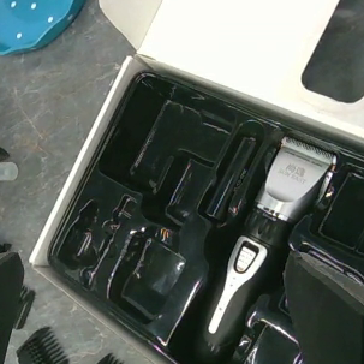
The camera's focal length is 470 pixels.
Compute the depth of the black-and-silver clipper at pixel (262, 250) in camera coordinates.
The depth is 0.334 m.
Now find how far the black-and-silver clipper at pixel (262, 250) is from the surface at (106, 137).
I get 0.167 m.
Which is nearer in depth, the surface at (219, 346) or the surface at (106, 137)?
Closer: the surface at (219, 346)
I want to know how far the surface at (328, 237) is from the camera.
Maybe 0.328 m.
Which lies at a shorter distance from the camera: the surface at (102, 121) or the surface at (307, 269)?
The surface at (307, 269) is the nearer one.
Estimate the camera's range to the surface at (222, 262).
0.350 m from the camera.
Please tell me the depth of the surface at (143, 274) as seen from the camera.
0.372 m.
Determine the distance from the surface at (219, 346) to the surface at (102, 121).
Roughly 0.208 m.
